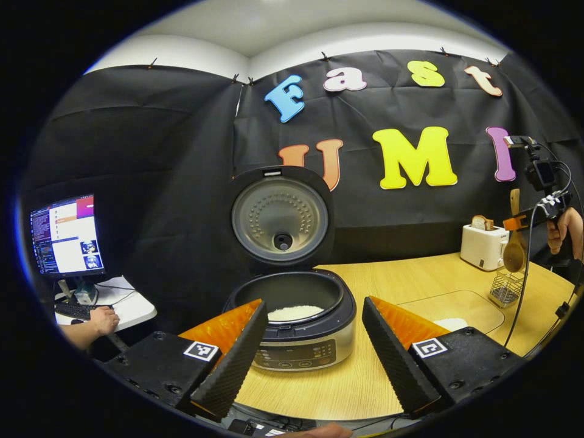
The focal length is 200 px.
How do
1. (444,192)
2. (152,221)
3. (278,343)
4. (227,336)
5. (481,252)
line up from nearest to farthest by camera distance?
(227,336) < (278,343) < (481,252) < (444,192) < (152,221)

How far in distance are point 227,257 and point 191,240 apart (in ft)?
0.69

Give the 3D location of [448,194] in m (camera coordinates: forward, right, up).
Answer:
(0.555, 0.589, 0.111)

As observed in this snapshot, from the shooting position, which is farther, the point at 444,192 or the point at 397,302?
the point at 444,192

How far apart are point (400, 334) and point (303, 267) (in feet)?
1.08

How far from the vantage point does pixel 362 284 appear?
1.817ft

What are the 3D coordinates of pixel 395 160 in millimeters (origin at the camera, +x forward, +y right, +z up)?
(640, 392, 260)

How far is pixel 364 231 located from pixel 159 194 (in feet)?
2.98

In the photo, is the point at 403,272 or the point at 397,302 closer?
the point at 397,302

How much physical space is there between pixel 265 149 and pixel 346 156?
40.3 cm

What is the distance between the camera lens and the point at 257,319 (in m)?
0.11

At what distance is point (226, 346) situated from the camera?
0.247 ft

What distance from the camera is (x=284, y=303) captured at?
1.195ft

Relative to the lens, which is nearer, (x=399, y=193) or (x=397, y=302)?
(x=397, y=302)

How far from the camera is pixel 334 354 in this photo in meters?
0.20

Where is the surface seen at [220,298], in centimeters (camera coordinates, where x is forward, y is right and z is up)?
(86.7, -37.9, -45.8)

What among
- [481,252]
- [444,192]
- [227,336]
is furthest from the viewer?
[444,192]

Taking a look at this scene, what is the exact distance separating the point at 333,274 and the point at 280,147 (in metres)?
0.74

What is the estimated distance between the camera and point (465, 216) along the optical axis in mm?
530

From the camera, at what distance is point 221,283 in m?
0.88

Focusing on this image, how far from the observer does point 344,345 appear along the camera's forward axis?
0.21 metres

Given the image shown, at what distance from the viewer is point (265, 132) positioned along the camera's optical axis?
90.3 centimetres

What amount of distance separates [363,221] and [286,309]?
1.713ft
